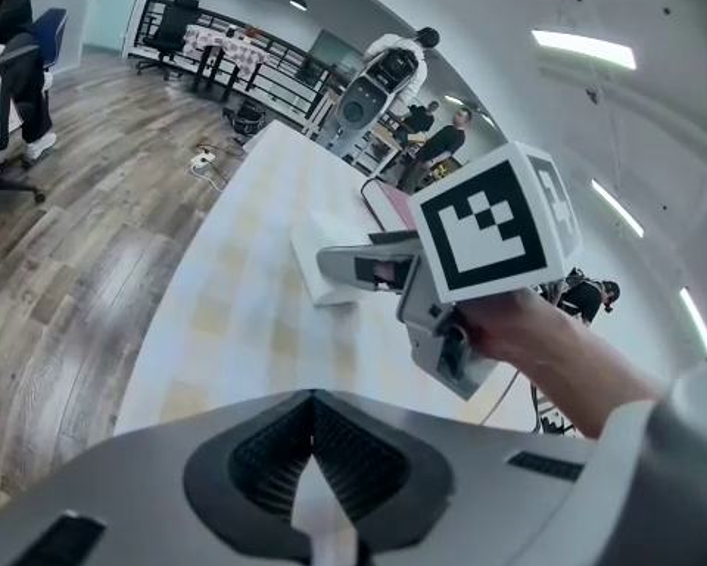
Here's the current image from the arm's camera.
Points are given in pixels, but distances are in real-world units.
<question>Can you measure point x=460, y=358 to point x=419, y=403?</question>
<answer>~13.8 cm</answer>
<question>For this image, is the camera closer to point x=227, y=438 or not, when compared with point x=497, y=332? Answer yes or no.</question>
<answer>yes</answer>
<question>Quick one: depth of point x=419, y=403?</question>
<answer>~26.1 cm</answer>
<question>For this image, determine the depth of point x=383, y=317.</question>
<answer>~30.2 cm</answer>
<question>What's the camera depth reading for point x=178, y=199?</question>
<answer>~90.0 cm</answer>
